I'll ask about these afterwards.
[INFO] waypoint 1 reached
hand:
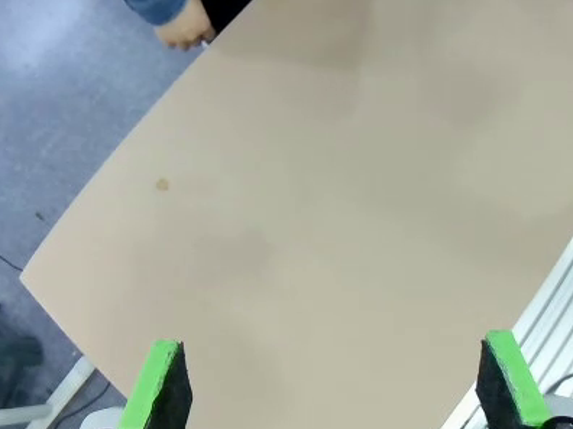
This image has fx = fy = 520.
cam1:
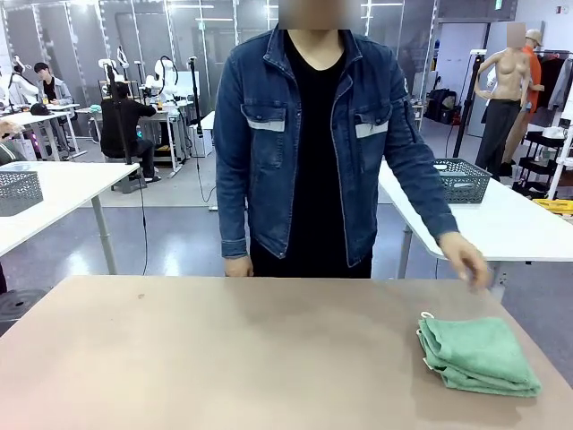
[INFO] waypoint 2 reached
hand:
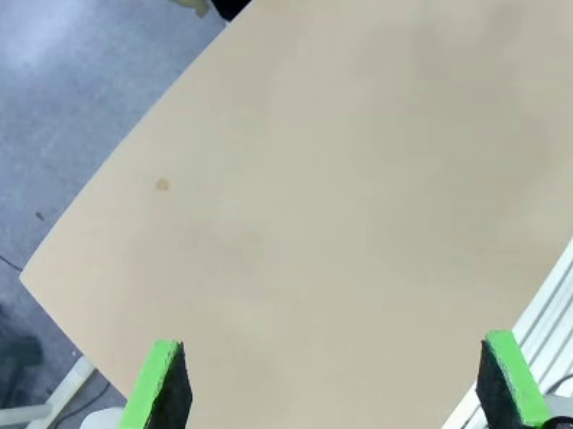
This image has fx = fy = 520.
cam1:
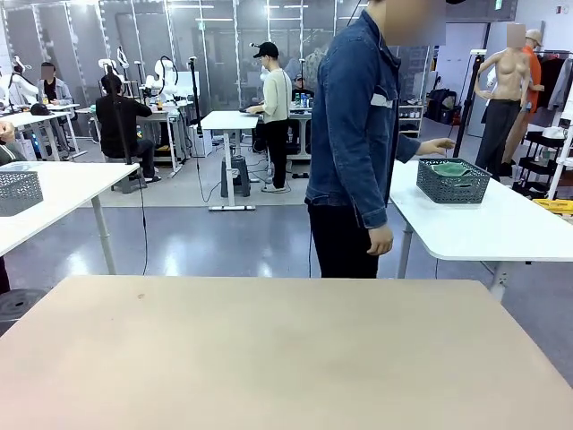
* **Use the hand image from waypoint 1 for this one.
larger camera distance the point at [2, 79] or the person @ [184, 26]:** the point at [2, 79]
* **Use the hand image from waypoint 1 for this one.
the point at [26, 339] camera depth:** 1610 millimetres
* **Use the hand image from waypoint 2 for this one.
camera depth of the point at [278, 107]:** 742 millimetres
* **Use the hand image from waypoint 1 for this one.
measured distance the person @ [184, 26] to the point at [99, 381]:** 1260 millimetres
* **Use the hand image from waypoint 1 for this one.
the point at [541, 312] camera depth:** 743 millimetres
